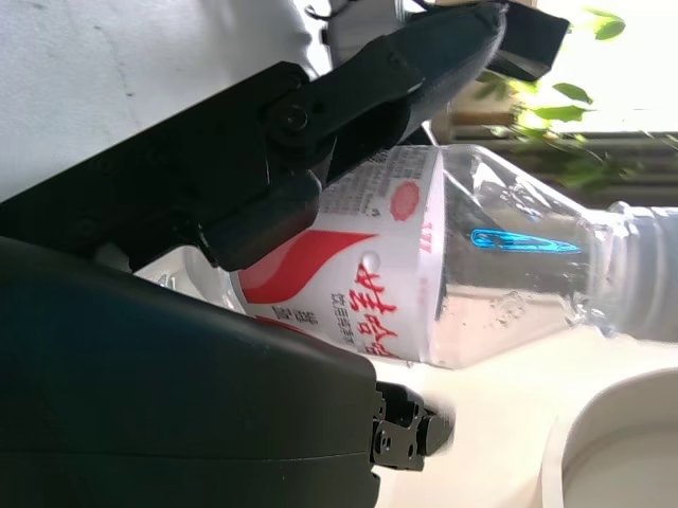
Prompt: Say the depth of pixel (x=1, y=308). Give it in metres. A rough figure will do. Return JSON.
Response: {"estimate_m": 0.05}

